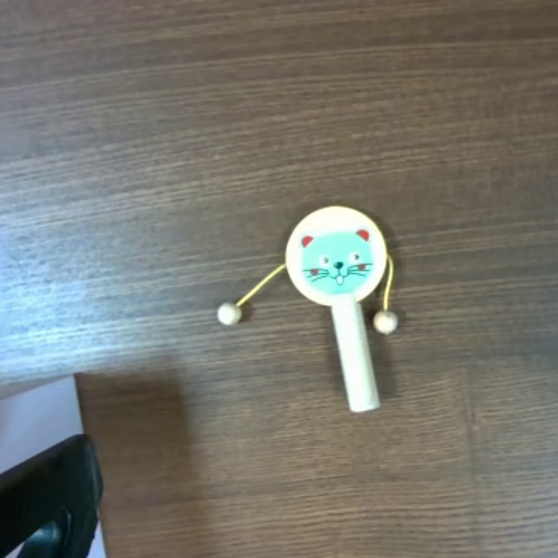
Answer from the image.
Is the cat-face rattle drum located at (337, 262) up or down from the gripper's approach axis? down
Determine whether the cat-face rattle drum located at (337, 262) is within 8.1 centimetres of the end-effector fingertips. no
